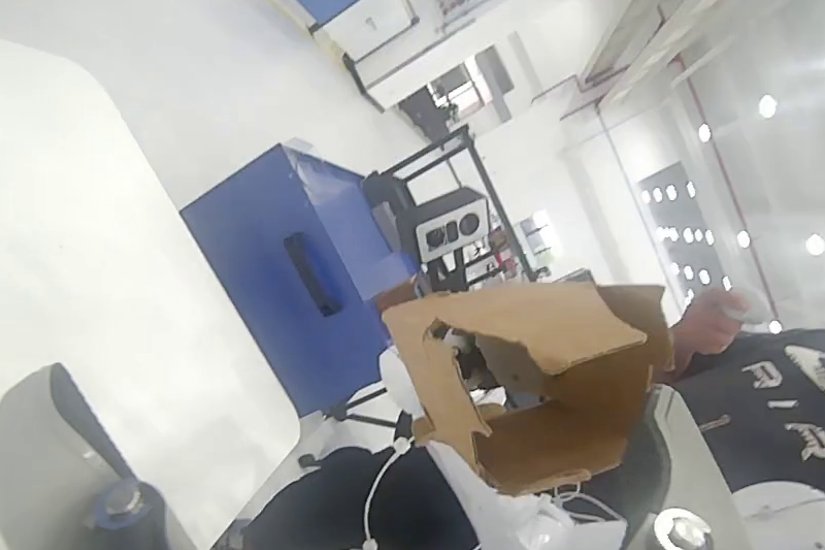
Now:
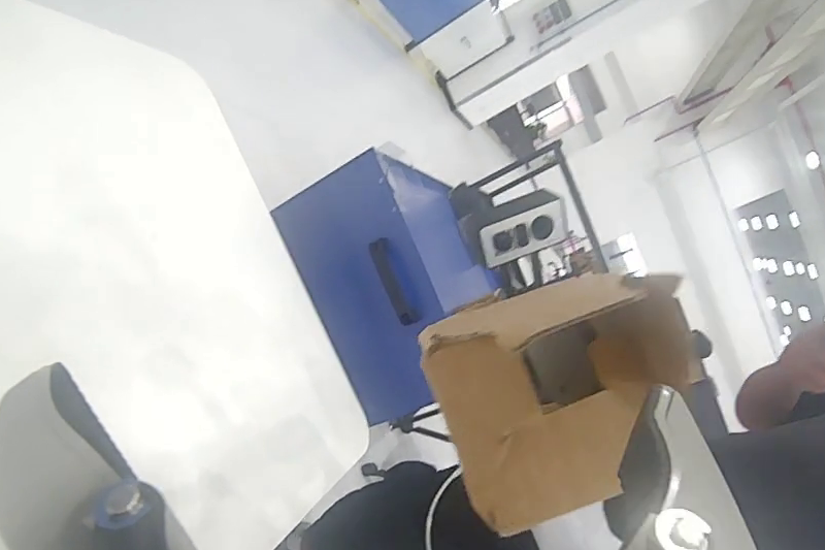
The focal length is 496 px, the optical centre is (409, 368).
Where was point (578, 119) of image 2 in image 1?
[487, 99]
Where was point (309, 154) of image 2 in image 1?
[218, 144]
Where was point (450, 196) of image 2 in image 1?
[362, 185]
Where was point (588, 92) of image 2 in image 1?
[495, 72]
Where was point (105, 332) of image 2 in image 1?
[19, 350]
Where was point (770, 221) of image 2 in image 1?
[670, 192]
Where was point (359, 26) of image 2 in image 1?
[258, 8]
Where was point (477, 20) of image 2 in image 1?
[381, 1]
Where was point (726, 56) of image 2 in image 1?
[622, 35]
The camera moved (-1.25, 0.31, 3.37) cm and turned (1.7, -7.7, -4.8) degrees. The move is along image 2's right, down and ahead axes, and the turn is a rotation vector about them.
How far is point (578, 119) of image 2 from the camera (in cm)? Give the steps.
Match in image 1: (487, 99)
Lens distortion: small
With the camera's turn undone = (487, 99) rotated by (-1.7, 7.7, 4.8) degrees = (578, 119)
Disparity in x = 578 - 578 = 0 px, too small to triangulate
Depth by eye: about 690.7 cm
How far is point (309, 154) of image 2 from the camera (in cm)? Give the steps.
Match in image 1: (218, 144)
Lens distortion: small
With the camera's turn undone = (218, 144) rotated by (-1.7, 7.7, 4.8) degrees = (311, 158)
Disparity in y = 158 - 154 = 4 px, too small to triangulate
Depth by eye: about 255.3 cm
